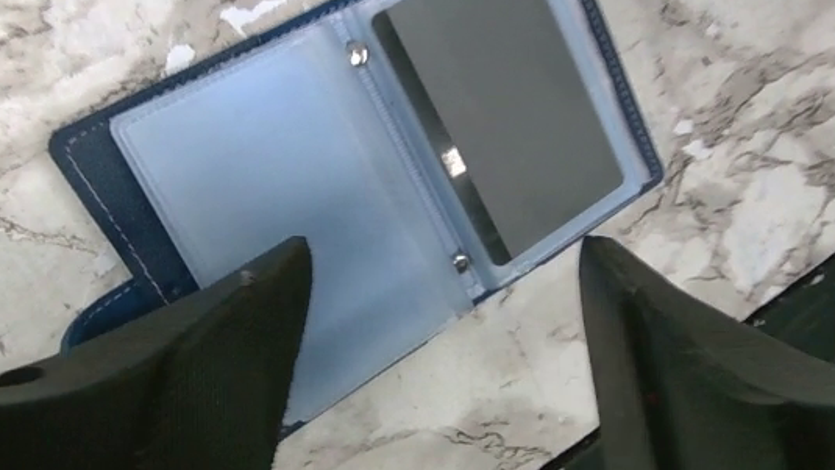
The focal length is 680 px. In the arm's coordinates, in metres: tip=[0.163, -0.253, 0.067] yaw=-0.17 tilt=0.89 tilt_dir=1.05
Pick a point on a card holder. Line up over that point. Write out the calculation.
Card holder: pixel (414, 133)
Where the gripper would land: (381, 220)
Error right in the image ≈ 0.010 m
Error up in the image ≈ 0.025 m
Image right, in the arm's axes = (cos(yaw), sin(yaw)) = (cos(-0.17), sin(-0.17)) = (0.986, -0.169)
Image up, in the arm's axes = (-sin(yaw), cos(yaw)) = (0.169, 0.986)
Move = error right * image right + error up * image up = 0.010 * (0.986, -0.169) + 0.025 * (0.169, 0.986) = (0.014, 0.023) m
New position = tip + move = (0.163, -0.253) + (0.014, 0.023) = (0.177, -0.230) m
Length of the move = sqrt(0.014^2 + 0.023^2) = 0.027 m
Lined up before moving (within 0.02 m)? 0.027 >= 0.02, so no
